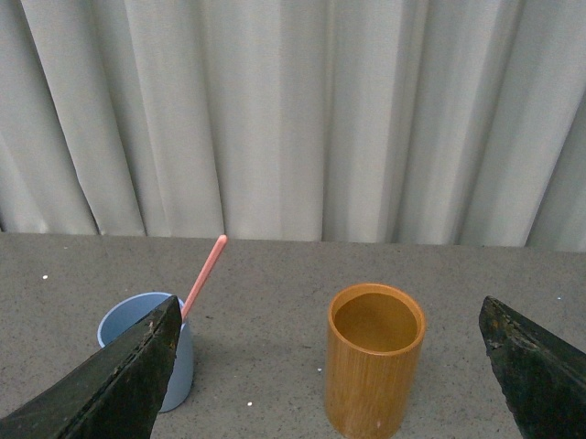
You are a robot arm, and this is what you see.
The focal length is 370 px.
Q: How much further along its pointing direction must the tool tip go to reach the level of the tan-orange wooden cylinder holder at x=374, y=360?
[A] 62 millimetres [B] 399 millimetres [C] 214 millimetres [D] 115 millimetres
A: D
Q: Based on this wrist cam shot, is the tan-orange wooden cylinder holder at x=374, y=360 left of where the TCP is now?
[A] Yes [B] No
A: B
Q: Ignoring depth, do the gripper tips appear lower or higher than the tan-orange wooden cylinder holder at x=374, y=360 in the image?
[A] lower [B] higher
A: B
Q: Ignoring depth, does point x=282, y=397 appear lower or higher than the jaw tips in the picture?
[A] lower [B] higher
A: A
